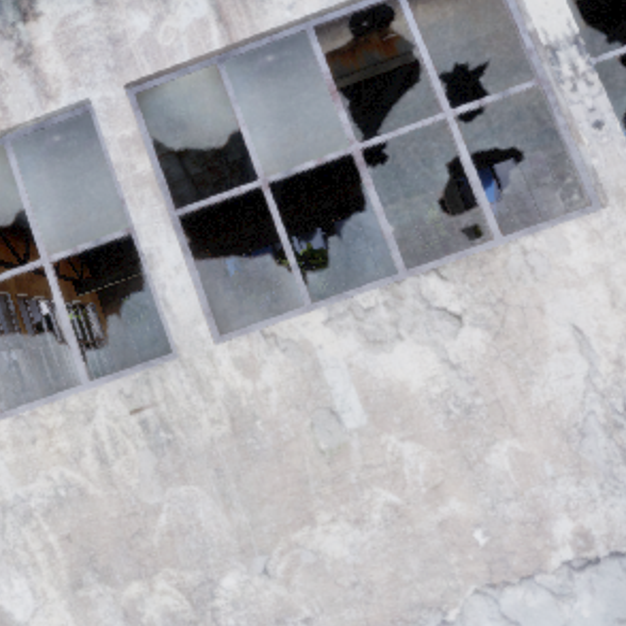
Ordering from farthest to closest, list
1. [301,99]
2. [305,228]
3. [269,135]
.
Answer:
[305,228]
[269,135]
[301,99]

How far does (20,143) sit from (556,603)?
10706mm

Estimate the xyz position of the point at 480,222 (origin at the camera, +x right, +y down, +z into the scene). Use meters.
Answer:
(7.48, -4.34, 33.29)

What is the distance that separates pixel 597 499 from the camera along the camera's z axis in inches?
256

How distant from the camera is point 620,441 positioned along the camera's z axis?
6.54 m

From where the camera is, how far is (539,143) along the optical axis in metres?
25.4

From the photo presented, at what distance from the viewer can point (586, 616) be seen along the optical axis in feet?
21.3

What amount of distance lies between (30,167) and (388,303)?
18.4 ft

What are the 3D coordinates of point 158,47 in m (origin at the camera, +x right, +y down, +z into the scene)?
(-1.49, -2.56, 6.24)

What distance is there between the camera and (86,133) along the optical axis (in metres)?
12.6

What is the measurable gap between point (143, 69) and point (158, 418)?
10.9 ft

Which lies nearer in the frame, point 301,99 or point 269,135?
point 301,99

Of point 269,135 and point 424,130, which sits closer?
point 269,135

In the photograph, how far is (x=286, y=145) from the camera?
13.9 meters

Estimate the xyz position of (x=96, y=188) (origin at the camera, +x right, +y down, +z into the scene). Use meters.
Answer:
(-5.60, -3.23, 16.73)

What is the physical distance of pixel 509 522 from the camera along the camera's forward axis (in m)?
6.45

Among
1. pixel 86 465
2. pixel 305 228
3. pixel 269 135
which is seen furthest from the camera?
pixel 305 228

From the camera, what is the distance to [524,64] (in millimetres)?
18375

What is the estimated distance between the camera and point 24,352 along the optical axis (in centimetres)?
1487

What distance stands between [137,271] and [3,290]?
6857 mm

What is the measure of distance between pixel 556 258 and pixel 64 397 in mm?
4686

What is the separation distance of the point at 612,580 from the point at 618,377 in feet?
5.64
